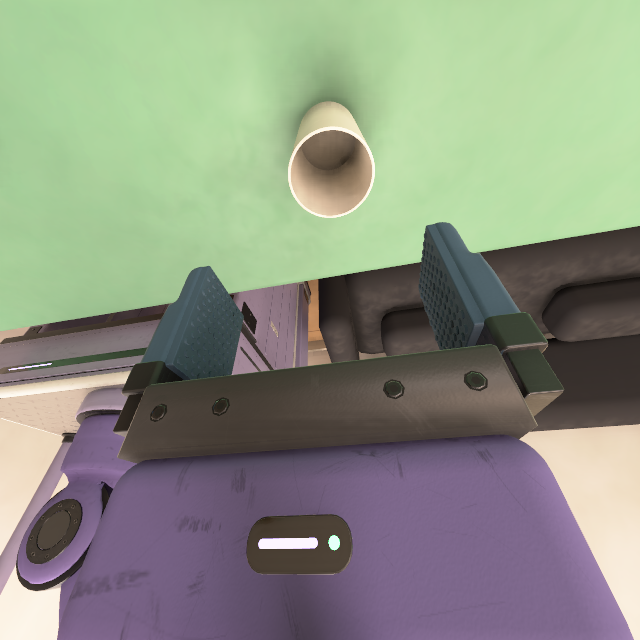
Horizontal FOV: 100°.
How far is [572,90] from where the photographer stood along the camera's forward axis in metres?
0.24

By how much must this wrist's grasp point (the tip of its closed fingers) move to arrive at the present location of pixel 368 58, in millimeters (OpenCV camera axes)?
(40, -197, 92)

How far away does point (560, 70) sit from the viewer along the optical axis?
0.23 metres

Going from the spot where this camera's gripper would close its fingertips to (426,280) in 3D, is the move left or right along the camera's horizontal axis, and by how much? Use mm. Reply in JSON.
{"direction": "right", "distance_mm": 46}

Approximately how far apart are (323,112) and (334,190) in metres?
0.06

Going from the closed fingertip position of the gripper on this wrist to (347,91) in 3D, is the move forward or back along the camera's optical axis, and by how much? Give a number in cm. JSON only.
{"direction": "forward", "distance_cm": 10.9}

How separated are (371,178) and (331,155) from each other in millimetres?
86

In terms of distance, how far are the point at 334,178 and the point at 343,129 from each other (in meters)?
0.09

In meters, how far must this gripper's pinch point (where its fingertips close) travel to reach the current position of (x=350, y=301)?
1.06

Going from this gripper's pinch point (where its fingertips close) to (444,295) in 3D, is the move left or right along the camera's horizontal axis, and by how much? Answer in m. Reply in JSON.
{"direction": "right", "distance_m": 0.045}

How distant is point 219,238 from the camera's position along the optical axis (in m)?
0.35

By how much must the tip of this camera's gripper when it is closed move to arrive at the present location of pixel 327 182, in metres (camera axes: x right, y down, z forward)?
(0.008, -0.117, 0.138)

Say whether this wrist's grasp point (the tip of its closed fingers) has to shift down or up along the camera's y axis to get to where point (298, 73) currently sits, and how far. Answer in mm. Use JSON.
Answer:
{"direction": "up", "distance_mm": 191}

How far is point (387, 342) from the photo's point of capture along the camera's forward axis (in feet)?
3.69

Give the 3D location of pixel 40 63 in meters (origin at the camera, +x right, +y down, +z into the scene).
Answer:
(-0.233, -0.213, 0.222)

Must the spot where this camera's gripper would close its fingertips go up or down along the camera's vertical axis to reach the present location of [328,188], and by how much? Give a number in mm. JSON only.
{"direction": "up", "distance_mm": 108}

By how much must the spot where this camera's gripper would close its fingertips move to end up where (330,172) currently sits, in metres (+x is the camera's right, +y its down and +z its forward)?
(0.011, -0.134, 0.149)

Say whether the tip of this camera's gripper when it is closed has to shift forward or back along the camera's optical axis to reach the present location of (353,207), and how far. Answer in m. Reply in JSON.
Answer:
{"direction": "forward", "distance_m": 0.100}

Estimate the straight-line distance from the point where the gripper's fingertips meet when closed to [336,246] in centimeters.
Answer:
25.2

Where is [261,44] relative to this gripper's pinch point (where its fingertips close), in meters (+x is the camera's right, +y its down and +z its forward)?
(-0.047, -0.202, 0.085)
